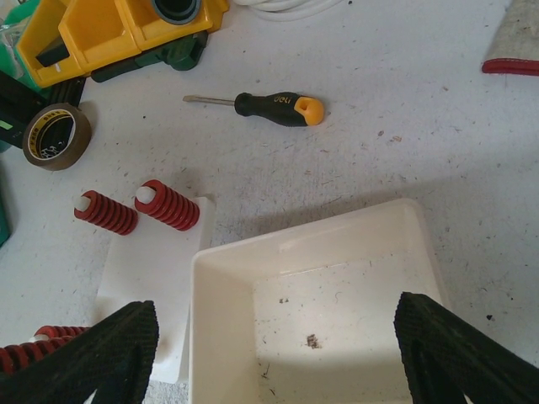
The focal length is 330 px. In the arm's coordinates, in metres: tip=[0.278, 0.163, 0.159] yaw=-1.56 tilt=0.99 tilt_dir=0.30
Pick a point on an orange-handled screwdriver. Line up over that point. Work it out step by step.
Orange-handled screwdriver: pixel (285, 108)
Going straight down, the gripper lands at: (364, 341)
Gap right in the picture ≈ -0.039 m
Gap up in the picture ≈ 0.190 m
Picture right, in the arm's axes = (cos(yaw), sin(yaw)) = (cos(-1.56), sin(-1.56)) = (0.011, -1.000)
Picture up, in the arm's axes = (-sin(yaw), cos(yaw)) = (1.000, 0.011)
Move = gap right · picture right + gap up · picture up = -0.039 · (0.011, -1.000) + 0.190 · (1.000, 0.011) = (0.190, 0.041) m
Goal = tip + move = (0.278, 0.163) + (0.190, 0.041) = (0.468, 0.204) m
Distance to move = √(0.190² + 0.041²) = 0.194 m
Lined up before moving (within 0.02 m)? 0.194 ≥ 0.02, so no
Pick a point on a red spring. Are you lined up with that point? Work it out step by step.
Red spring: pixel (171, 208)
Going straight down, the gripper lands at: (364, 341)
Gap right in the picture ≈ -0.138 m
Gap up in the picture ≈ 0.105 m
Picture right, in the arm's axes = (cos(yaw), sin(yaw)) = (cos(-1.56), sin(-1.56)) = (0.011, -1.000)
Picture up, in the arm's axes = (-sin(yaw), cos(yaw)) = (1.000, 0.011)
Move = gap right · picture right + gap up · picture up = -0.138 · (0.011, -1.000) + 0.105 · (1.000, 0.011) = (0.103, 0.139) m
Goal = tip + move = (0.278, 0.163) + (0.103, 0.139) = (0.381, 0.302) m
Distance to move = √(0.103² + 0.139²) = 0.173 m
Lined up (within 0.02 m)? 0.173 ≥ 0.02, so no
